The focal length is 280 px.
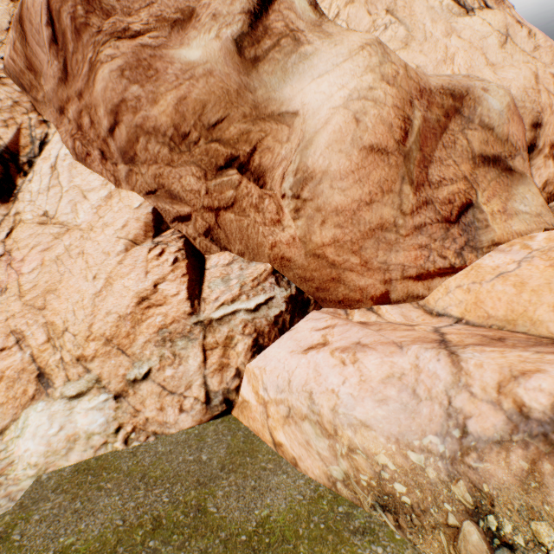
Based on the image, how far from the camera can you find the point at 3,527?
448 cm

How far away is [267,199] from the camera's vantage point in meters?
7.75

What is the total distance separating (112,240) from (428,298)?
9.41 metres

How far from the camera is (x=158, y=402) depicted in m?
6.61

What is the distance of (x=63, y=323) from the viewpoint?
288 inches

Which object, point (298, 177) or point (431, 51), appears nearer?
point (298, 177)

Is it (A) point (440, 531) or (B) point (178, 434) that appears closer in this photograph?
(A) point (440, 531)

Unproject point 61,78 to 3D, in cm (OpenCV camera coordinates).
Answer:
(-702, -648, 904)

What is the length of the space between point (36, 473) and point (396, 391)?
7.07 metres

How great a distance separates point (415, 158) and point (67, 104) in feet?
36.0

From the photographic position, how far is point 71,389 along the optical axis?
260 inches

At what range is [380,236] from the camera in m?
7.45

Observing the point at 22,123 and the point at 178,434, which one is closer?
the point at 178,434

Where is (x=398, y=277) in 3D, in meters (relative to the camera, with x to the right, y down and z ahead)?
(3.46, 0.01, 7.89)

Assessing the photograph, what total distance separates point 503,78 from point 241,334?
12.8 m

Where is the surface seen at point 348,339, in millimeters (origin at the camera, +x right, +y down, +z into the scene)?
(1724, 1515, 6688)

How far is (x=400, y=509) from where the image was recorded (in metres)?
4.09

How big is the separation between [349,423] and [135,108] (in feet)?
32.7

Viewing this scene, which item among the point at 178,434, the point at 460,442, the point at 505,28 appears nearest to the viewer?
the point at 460,442

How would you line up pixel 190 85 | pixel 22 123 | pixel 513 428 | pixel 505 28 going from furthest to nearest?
pixel 505 28 > pixel 22 123 > pixel 190 85 > pixel 513 428

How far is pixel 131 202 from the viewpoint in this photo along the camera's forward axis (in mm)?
8945

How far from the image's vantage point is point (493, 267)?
7.02m

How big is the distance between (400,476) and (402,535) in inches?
33.8
